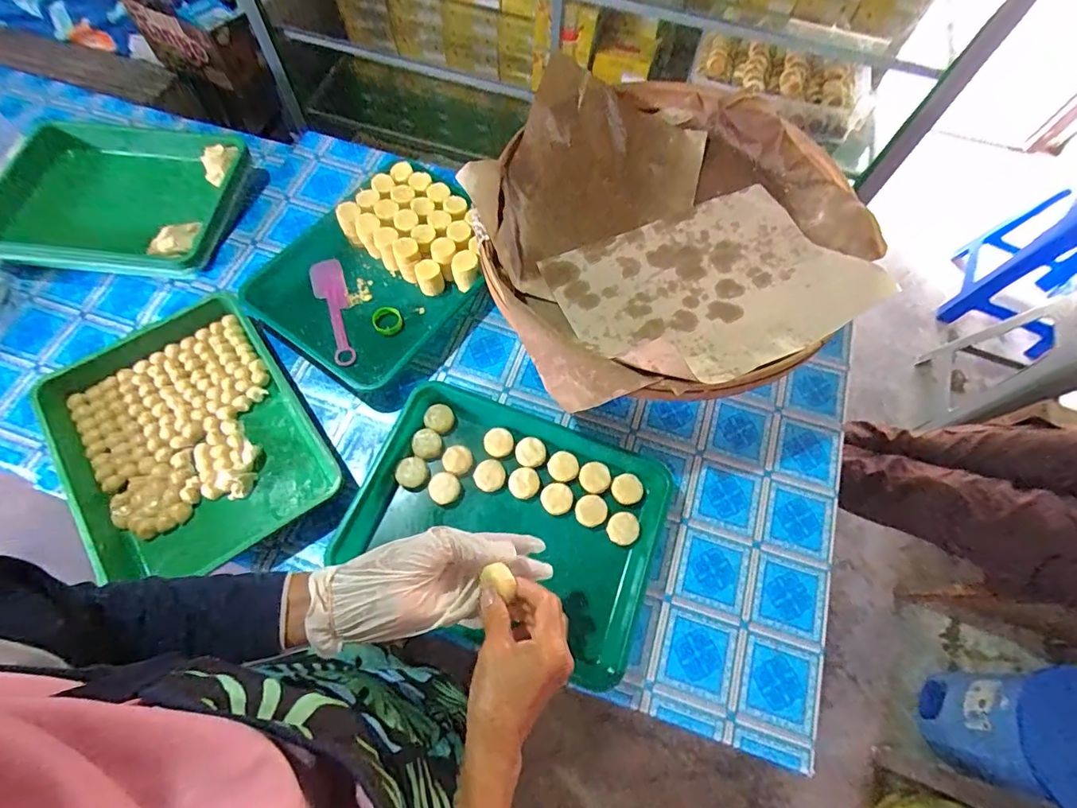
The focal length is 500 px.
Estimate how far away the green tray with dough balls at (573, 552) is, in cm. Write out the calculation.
Endpoints: (377, 456), (645, 588)
Real size ≈ 37.9 cm
Size in pixels = √((645 − 377)² + (588 − 456)²) = 299 px
Depth = focal length × real size / size in pixels = 500 × 37.9 / 299 = 63.4 cm
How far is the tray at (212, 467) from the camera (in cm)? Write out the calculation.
Endpoints: (72, 512), (303, 397)
Real size ≈ 34.2 cm
Size in pixels = √((303 − 72)² + (512 − 397)²) = 258 px
Depth = focal length × real size / size in pixels = 500 × 34.2 / 258 = 66.3 cm
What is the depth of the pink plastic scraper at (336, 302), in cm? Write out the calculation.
Endpoints: (322, 261), (349, 367)
Real size ≈ 16.8 cm
Size in pixels = √((349 − 322)² + (367 − 261)²) = 109 px
Depth = focal length × real size / size in pixels = 500 × 16.8 / 109 = 77.1 cm
